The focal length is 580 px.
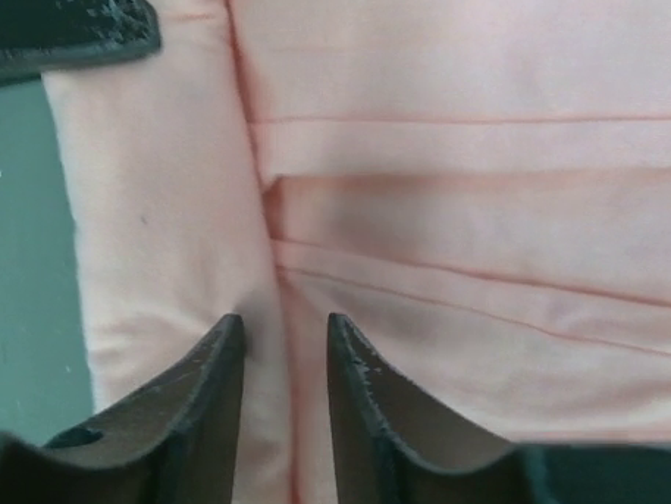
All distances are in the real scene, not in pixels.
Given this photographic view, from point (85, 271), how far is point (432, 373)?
97 mm

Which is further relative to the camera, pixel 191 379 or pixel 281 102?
pixel 281 102

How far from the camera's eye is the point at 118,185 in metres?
0.149

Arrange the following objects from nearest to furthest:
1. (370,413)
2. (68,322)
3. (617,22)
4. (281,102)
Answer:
(370,413) < (617,22) < (281,102) < (68,322)

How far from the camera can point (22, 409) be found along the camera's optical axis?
0.196 m

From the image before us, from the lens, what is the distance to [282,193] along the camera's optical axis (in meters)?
0.156

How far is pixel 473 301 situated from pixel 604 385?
0.113 ft

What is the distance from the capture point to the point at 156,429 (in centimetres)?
7.6

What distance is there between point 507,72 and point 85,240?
117 millimetres

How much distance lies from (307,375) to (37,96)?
0.411 ft

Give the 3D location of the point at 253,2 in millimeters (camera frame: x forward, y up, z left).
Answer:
(151, 66, 22)

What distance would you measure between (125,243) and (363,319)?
2.63 inches

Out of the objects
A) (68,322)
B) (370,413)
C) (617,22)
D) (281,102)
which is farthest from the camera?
(68,322)

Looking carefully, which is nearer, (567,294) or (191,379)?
(191,379)

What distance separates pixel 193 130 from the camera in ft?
0.496

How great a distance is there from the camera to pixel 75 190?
15.2cm

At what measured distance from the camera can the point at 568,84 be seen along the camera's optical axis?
136mm

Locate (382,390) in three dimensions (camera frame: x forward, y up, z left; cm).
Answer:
(9.5, -2.3, -0.8)

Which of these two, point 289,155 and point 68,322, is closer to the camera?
point 289,155

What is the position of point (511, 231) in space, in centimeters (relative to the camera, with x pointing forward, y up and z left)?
(14.3, 0.5, -4.3)

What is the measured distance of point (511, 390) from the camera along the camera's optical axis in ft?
0.467

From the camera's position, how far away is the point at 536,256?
0.143m
